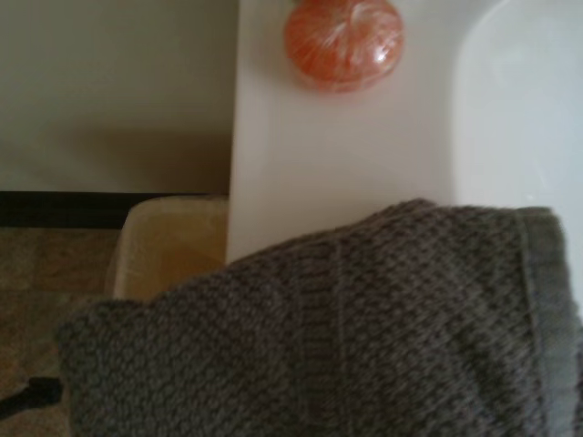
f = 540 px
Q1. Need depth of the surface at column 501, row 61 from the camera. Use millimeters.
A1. That's 274 mm.

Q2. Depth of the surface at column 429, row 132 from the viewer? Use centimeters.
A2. It's about 26.0 cm away.

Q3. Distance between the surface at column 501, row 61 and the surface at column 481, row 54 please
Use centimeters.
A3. About 1.2 cm.

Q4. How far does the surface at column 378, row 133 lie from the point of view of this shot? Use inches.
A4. The depth is 10.2 in.

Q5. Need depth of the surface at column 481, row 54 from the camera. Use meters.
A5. Estimated at 0.271 m.

